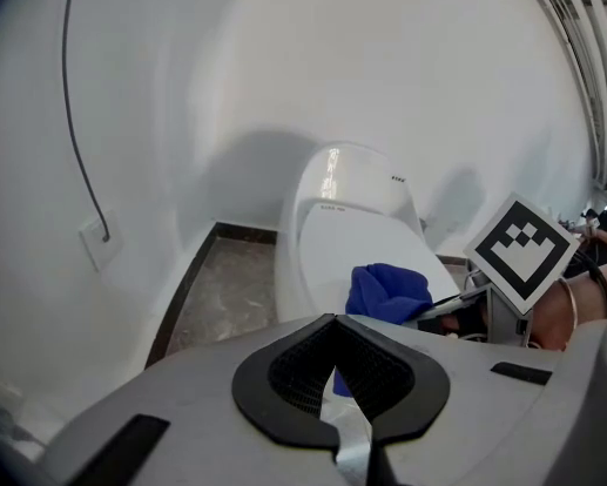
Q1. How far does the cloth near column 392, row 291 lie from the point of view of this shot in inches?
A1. 7.1 inches.

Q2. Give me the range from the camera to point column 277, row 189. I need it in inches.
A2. 32.6 inches.

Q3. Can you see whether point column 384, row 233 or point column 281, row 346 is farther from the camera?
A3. Point column 384, row 233.

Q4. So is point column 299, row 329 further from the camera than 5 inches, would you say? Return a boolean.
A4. False

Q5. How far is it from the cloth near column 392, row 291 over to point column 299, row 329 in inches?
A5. 5.3 inches.

